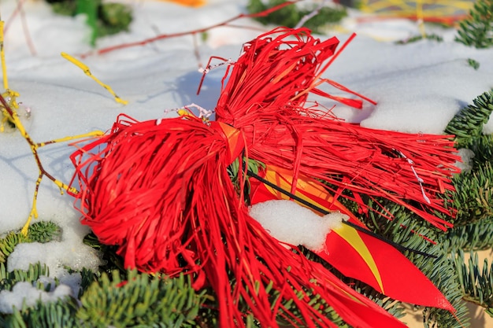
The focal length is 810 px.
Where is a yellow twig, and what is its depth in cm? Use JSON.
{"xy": [92, 76], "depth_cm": 53.2}
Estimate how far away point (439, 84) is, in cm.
57.1
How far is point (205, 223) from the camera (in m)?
0.43
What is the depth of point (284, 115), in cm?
49.0
